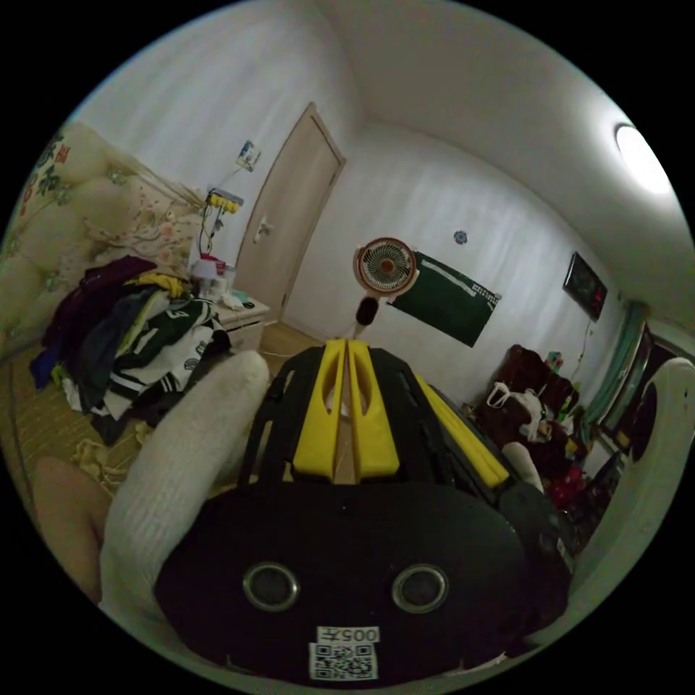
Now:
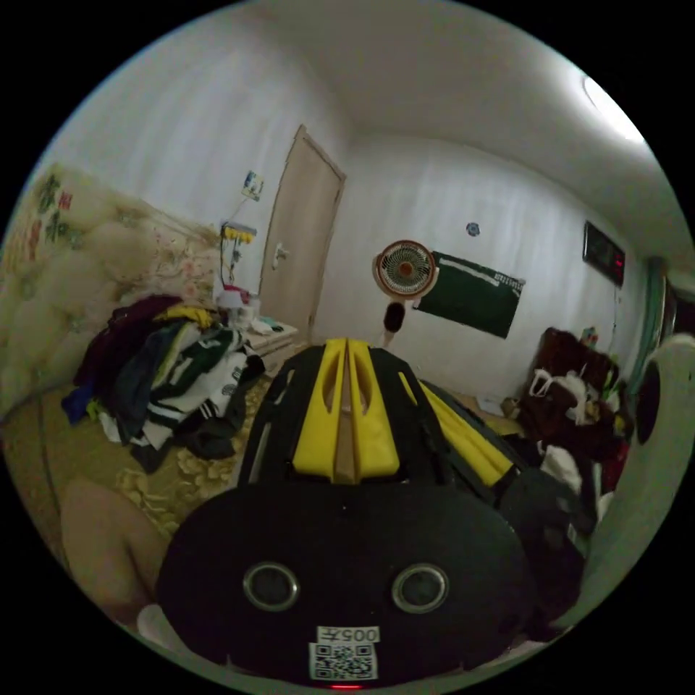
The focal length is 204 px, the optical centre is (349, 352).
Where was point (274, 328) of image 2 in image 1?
[245, 304]
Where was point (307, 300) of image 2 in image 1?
[283, 280]
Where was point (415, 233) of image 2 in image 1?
[402, 231]
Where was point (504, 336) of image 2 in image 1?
[471, 345]
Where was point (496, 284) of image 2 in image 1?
[473, 294]
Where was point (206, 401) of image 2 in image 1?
[168, 374]
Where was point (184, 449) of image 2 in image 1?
[143, 423]
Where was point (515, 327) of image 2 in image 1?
[483, 338]
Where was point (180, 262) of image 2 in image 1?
[160, 225]
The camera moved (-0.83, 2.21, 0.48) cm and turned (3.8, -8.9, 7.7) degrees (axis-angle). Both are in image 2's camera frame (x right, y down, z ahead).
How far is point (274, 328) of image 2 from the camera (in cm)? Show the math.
In image 1: (245, 304)
Lens distortion: too large to triangulate
Estimated depth: about 186.6 cm
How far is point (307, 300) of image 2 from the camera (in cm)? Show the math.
In image 1: (283, 280)
Lens distortion: small
Corrected for the turn = (283, 280) rotated by (-3.8, 8.9, -7.7) degrees = (310, 304)
Parallax in y = 304 - 300 = 4 px, too small to triangulate
Estimated depth: about 337.2 cm
